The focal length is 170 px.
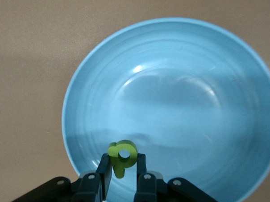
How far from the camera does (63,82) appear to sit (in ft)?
0.610

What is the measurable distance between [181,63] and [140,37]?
0.152 ft

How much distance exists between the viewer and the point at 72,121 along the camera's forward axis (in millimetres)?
172

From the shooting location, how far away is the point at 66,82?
18.6cm

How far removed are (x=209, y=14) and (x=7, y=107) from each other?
238 millimetres

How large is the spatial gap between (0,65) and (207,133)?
0.235 m

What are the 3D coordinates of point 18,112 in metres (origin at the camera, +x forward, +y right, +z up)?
(0.197, -0.135, -0.014)

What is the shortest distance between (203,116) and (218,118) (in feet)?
0.047

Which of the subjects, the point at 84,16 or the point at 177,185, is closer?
the point at 177,185

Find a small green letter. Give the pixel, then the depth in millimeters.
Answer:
(118,168), 154 millimeters

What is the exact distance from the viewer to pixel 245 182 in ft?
0.538

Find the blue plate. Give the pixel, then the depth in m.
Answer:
(177, 99), 0.174 m

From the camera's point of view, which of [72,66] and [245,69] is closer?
[245,69]

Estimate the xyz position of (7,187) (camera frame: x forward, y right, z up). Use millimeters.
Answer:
(218, -164, -112)

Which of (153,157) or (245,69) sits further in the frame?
(153,157)

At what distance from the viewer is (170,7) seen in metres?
0.164

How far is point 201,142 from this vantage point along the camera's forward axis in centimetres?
17.9

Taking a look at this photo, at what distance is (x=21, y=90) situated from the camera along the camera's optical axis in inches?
7.56

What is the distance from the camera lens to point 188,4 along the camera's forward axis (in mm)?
162
